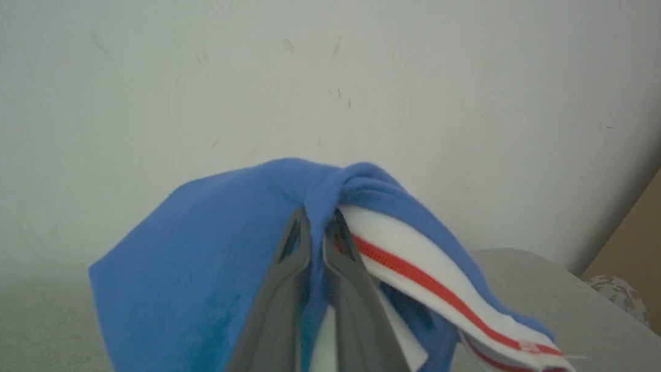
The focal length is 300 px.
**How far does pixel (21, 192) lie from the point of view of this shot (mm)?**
358 mm

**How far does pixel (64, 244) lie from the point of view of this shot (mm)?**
409 mm

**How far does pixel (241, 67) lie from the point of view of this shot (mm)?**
371 mm

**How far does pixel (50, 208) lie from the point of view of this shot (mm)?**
380 mm

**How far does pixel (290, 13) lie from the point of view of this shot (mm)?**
358 mm

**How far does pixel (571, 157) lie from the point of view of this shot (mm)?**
696 mm

